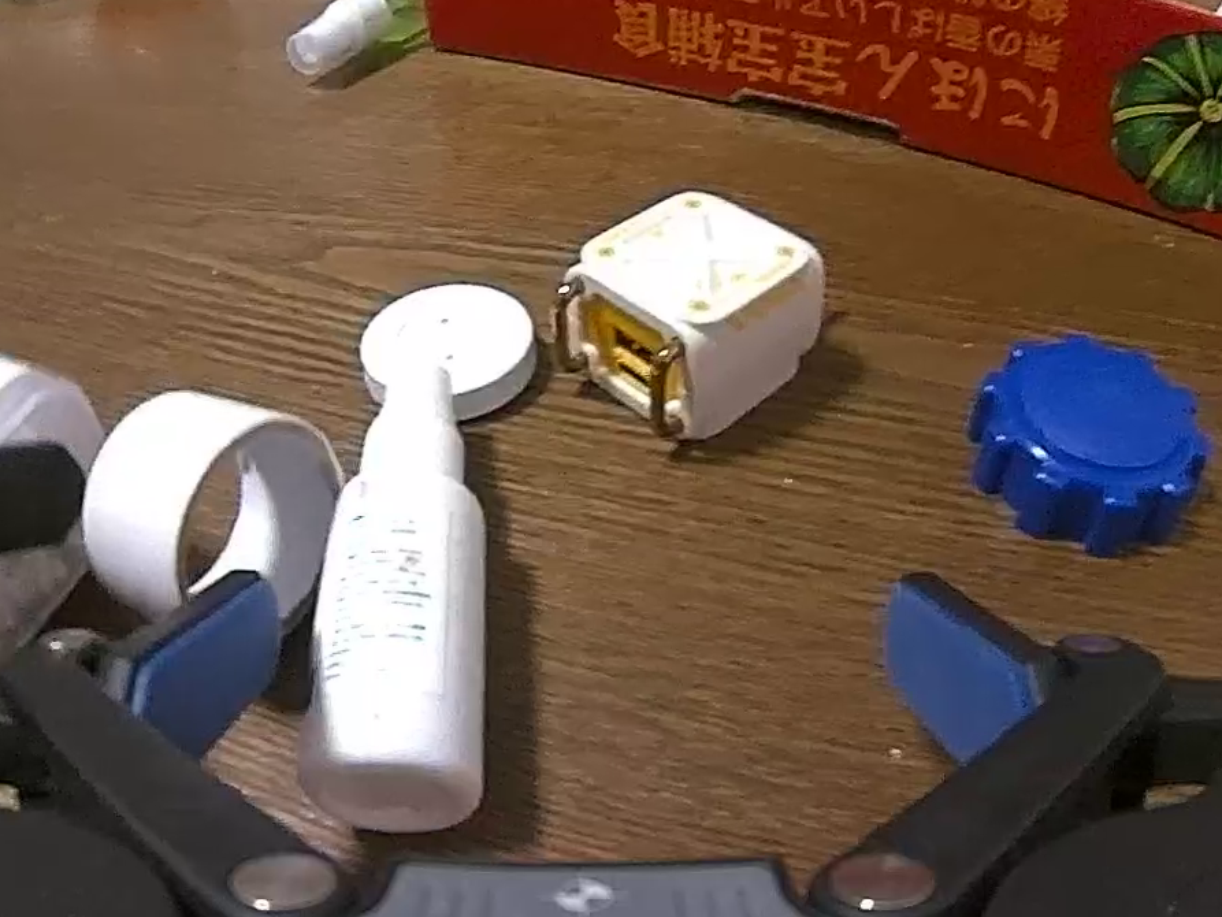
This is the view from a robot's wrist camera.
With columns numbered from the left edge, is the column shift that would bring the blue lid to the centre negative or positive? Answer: negative
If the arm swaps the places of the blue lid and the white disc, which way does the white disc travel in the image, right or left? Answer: right
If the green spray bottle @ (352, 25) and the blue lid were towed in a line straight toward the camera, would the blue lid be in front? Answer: yes
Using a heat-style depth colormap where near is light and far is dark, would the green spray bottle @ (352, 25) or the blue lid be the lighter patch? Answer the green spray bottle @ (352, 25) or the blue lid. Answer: the blue lid
